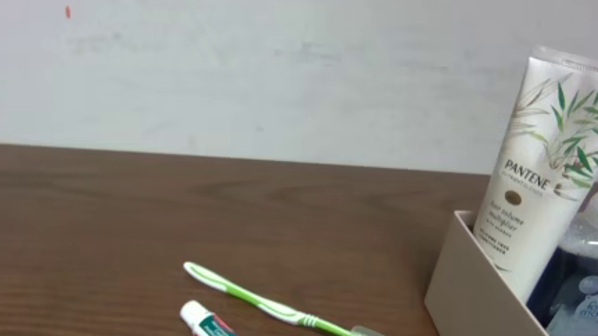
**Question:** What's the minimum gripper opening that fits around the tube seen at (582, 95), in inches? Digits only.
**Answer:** 2.3

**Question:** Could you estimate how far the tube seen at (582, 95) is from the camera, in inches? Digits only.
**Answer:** 9.7

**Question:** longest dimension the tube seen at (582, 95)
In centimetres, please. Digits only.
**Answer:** 12.9

